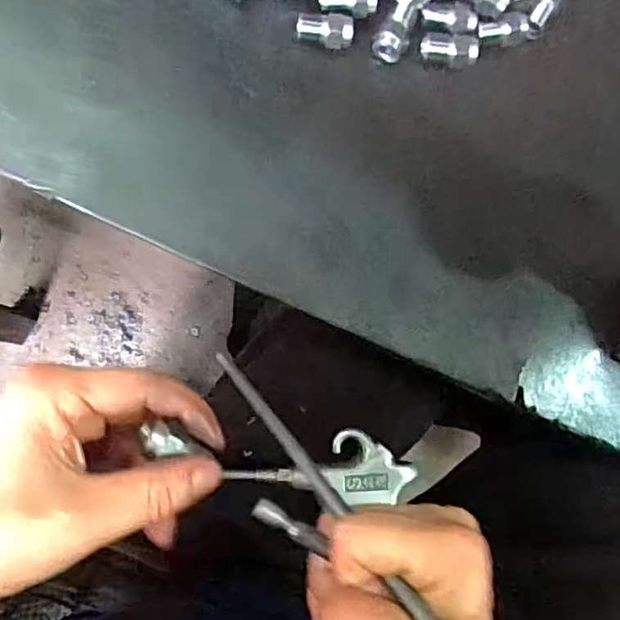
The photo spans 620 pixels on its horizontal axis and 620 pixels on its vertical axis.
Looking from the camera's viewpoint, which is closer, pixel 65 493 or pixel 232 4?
pixel 65 493

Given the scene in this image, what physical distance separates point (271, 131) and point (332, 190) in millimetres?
45

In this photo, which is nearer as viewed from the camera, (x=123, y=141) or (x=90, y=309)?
(x=123, y=141)

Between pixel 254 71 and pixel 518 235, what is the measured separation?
0.545 feet

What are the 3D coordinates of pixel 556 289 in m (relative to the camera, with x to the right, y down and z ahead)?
(0.133, -0.011, 0.330)

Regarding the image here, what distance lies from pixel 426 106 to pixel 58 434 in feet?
0.810

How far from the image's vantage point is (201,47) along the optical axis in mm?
323

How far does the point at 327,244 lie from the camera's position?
323mm

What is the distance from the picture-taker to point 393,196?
32.7cm

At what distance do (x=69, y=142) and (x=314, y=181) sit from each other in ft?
0.415

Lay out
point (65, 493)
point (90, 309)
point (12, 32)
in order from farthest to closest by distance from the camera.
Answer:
1. point (90, 309)
2. point (12, 32)
3. point (65, 493)

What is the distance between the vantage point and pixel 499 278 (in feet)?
1.074

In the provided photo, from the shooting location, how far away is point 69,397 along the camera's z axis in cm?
22.3

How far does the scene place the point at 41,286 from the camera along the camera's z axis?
85.3 centimetres

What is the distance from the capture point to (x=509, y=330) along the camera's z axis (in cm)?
32.6

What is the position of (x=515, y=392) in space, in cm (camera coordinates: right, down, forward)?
(10.8, 4.3, 32.3)

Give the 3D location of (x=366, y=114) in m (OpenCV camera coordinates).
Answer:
(0.030, -0.105, 0.329)

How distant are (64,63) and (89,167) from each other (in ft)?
0.185

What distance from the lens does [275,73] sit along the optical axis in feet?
1.074

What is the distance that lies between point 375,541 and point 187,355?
2.288 feet

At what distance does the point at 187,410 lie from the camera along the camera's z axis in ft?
0.805

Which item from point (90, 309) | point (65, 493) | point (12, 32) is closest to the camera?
point (65, 493)

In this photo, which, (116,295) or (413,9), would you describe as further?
(116,295)
